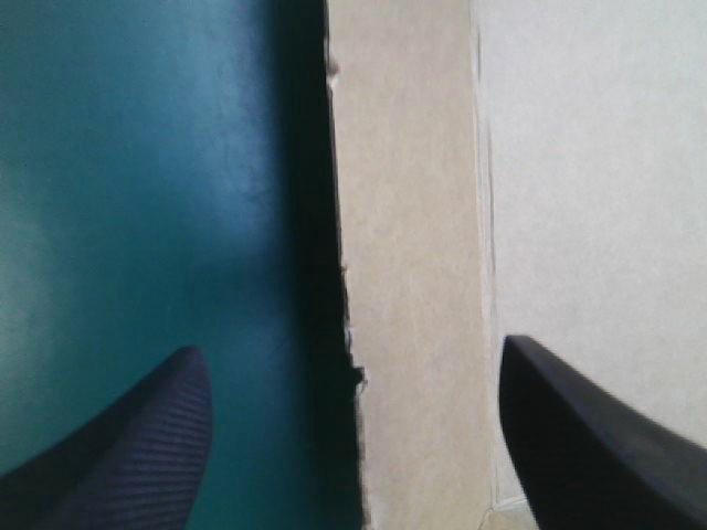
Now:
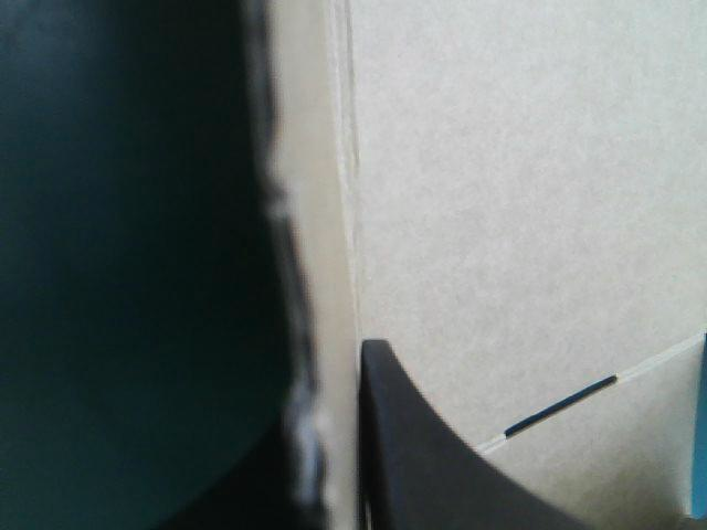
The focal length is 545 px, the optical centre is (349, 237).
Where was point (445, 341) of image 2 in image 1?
[560, 329]
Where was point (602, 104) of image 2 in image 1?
[697, 182]
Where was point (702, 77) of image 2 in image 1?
out of view
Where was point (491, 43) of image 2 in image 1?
[619, 125]
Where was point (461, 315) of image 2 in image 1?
[574, 312]
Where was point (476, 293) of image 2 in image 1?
[587, 298]
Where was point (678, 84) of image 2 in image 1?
out of view
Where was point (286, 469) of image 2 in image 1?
on the gripper
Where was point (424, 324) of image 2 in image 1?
[547, 310]
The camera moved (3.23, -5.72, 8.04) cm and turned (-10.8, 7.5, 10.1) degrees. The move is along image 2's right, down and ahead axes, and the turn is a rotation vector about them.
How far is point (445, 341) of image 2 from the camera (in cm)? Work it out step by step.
Match in image 1: (560, 329)
Lens distortion: small
Corrected for the turn = (560, 329) rotated by (10.8, -7.5, -10.1) degrees = (484, 194)
Disparity in y = 194 − 341 = -147 px
Pixels from centre = 194 − 237 = -43 px
Depth = (focal length × move down − pixels from centre × move ahead) ÷ disparity = (545 × (-5.72) − (-43) × 8.04) ÷ (-147) = (-3117.4 − (-345.72)) ÷ (-147) = -2771.68 ÷ (-147) = 18.9 cm
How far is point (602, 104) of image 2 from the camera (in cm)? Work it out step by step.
Match in image 1: (697, 182)
Lens distortion: small
Corrected for the turn = (697, 182) rotated by (10.8, -7.5, -10.1) degrees = (594, 29)
Disparity in y = 29 − 104 = -75 px
Pixels from centre = 29 − 237 = -208 px
Depth = (focal length × move down − pixels from centre × move ahead) ÷ disparity = (545 × (-5.72) − (-208) × 8.04) ÷ (-75) = (-3117.4 − (-1672.32)) ÷ (-75) = -1445.08 ÷ (-75) = 19.3 cm
